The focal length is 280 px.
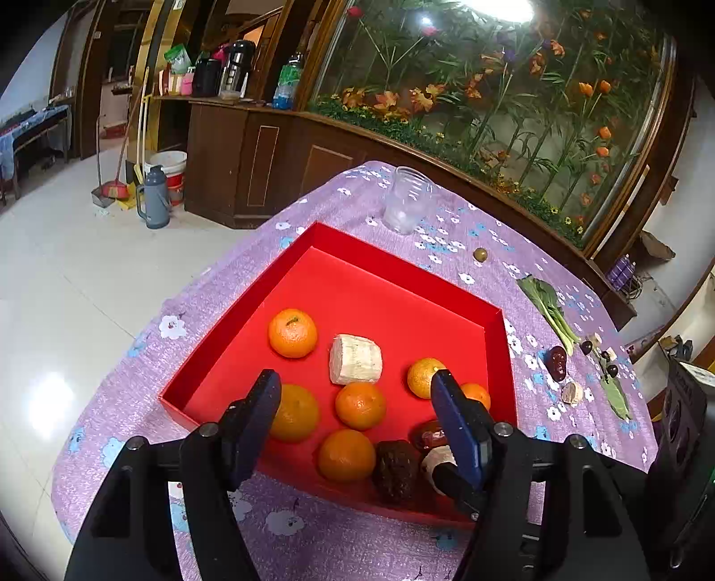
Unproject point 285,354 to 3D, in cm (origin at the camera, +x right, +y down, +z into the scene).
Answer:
(-5.0, 3.7, 18.7)

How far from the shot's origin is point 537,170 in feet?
3.599

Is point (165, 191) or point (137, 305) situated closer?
point (137, 305)

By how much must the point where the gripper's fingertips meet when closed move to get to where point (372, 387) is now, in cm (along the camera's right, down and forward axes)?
(1.1, 2.1, 4.2)

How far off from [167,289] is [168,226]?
21.20 inches

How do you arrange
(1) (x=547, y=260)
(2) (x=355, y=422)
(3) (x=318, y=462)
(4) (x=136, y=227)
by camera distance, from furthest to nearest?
(4) (x=136, y=227) → (1) (x=547, y=260) → (2) (x=355, y=422) → (3) (x=318, y=462)

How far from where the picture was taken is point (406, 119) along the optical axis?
1112 mm

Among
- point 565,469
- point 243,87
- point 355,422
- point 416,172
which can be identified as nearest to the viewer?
point 565,469

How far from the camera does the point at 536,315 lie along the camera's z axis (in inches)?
14.48

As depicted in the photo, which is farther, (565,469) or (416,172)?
(416,172)

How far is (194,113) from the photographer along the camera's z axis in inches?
40.58

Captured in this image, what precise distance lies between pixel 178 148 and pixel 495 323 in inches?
83.17

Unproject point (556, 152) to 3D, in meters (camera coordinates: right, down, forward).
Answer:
(1.048, -0.783, 0.998)

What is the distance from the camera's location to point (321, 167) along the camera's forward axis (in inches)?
51.40

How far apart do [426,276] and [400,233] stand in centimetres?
14.0

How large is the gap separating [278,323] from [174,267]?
128.3 cm

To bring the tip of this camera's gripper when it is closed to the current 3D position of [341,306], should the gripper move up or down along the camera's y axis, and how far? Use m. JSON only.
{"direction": "up", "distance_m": 0.030}

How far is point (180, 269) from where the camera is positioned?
3.729ft

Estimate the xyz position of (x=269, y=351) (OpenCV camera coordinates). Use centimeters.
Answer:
(-6.5, 3.7, 19.5)

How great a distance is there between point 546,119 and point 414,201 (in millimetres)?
1292

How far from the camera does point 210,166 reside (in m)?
1.240

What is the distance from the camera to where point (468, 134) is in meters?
1.097

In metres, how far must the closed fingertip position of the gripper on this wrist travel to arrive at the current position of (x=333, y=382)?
0.063

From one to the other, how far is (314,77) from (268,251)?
4.296 feet

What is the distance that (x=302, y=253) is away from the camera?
28.4 centimetres

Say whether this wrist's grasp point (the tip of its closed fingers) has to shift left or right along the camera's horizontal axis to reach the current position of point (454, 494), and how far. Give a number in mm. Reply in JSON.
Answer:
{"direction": "right", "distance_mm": 51}

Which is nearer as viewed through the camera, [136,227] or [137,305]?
[137,305]
